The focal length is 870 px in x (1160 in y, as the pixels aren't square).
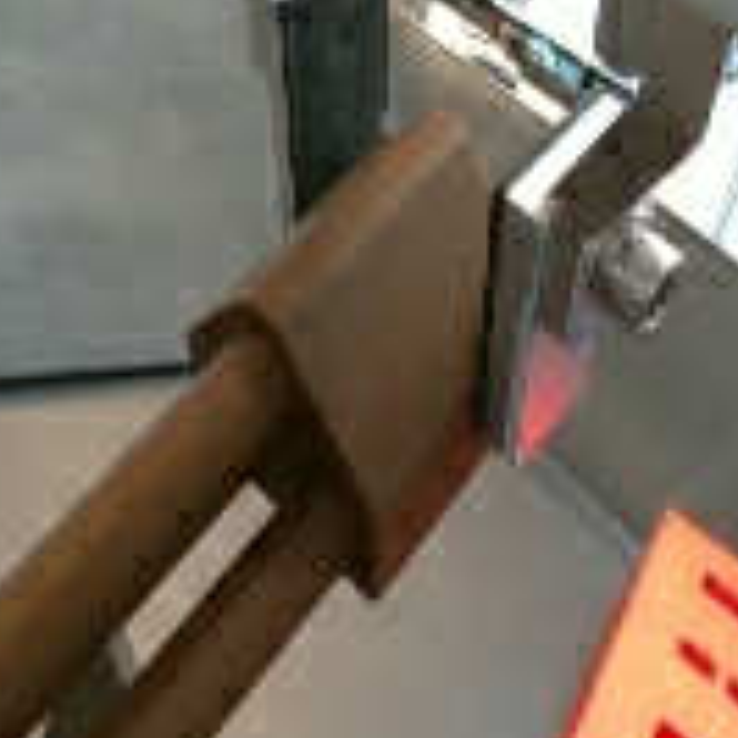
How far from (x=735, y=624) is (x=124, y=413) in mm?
314

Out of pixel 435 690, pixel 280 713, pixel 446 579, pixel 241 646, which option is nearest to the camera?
pixel 241 646

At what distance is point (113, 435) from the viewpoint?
1.357 ft

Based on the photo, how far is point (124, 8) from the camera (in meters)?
0.498

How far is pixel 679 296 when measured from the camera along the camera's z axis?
567 mm

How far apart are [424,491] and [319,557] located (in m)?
0.017

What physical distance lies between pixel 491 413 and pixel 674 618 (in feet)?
1.014

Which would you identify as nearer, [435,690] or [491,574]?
[435,690]

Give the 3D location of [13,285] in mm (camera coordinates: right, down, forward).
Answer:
(-167, -29, 412)

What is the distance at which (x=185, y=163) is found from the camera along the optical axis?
510 millimetres

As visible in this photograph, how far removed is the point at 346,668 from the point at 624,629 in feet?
0.402

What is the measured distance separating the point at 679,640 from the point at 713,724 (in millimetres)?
43

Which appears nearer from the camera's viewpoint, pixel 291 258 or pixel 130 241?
pixel 291 258

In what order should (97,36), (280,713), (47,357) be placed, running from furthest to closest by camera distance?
(97,36)
(47,357)
(280,713)

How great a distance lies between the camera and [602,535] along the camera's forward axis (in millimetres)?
556

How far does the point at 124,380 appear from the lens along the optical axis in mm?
451

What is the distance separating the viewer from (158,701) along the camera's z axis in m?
0.111

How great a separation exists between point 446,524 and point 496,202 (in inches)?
14.60

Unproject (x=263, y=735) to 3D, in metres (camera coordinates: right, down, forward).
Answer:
(-0.039, 0.103, 0.317)

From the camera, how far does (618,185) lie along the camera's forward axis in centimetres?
11.4

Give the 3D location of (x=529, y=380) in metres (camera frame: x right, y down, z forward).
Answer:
(0.024, 0.001, 0.128)

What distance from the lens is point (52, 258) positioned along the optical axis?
0.430 meters

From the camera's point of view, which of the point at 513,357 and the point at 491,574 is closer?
the point at 513,357
